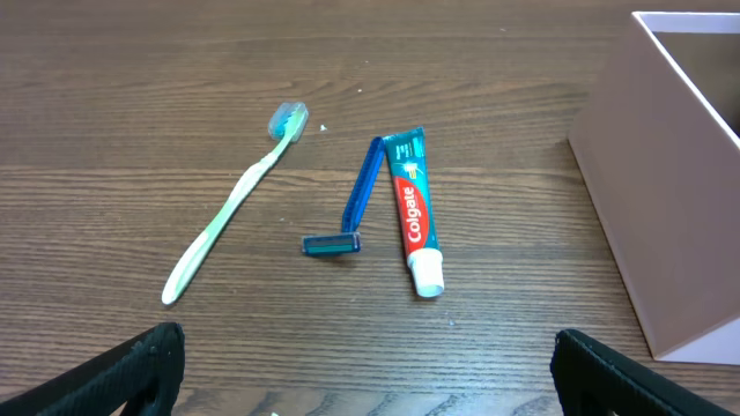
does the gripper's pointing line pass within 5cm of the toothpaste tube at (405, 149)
yes
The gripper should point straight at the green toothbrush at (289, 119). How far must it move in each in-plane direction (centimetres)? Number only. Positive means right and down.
-6.9, -0.1
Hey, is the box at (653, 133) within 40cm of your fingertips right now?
yes
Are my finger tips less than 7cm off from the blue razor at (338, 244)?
no
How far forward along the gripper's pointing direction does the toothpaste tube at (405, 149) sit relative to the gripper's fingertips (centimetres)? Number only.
20.9
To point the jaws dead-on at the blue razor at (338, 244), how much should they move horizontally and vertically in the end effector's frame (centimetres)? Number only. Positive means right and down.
-2.1, 5.3
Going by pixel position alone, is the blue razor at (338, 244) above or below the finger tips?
above
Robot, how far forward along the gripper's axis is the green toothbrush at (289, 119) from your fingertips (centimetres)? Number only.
24.4
